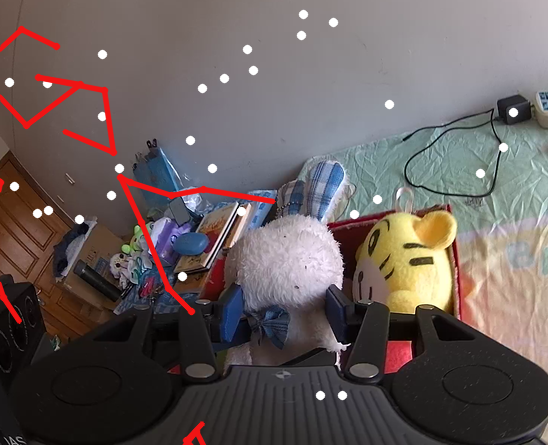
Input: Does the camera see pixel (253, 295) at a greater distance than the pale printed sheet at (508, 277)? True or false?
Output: false
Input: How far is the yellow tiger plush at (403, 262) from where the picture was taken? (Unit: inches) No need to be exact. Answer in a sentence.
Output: The depth is 6 inches.
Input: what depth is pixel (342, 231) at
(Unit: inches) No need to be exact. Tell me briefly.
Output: Looks like 11 inches.
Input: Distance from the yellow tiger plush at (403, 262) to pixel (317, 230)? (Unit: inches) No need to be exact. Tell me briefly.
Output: Roughly 3 inches.
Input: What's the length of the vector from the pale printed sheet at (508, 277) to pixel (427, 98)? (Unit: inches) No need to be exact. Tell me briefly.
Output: roughly 15 inches
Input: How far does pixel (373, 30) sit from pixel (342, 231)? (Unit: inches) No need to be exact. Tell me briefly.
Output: Roughly 16 inches.
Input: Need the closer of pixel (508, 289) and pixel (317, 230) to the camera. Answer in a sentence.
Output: Pretty sure it's pixel (317, 230).
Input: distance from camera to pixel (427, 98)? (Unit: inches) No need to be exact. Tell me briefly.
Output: 18 inches or so.
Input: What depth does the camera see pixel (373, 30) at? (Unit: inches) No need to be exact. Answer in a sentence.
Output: I'd estimate 16 inches.
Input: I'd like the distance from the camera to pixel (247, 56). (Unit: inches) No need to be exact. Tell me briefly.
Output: 21 inches.
